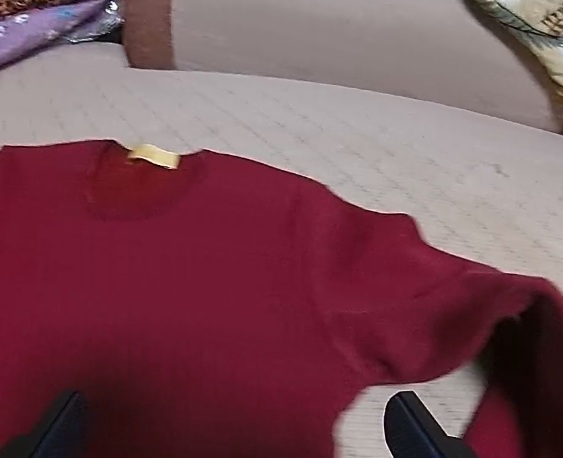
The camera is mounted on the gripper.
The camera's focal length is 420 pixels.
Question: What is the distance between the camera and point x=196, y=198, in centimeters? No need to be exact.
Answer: About 34 centimeters.

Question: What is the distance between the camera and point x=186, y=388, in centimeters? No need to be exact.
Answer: About 22 centimeters.

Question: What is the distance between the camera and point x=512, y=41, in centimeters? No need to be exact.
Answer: About 51 centimeters.

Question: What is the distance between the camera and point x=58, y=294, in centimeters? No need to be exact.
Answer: About 26 centimeters.

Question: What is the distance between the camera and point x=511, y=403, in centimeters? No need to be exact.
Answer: About 22 centimeters.

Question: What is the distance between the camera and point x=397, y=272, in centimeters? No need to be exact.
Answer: About 30 centimeters.

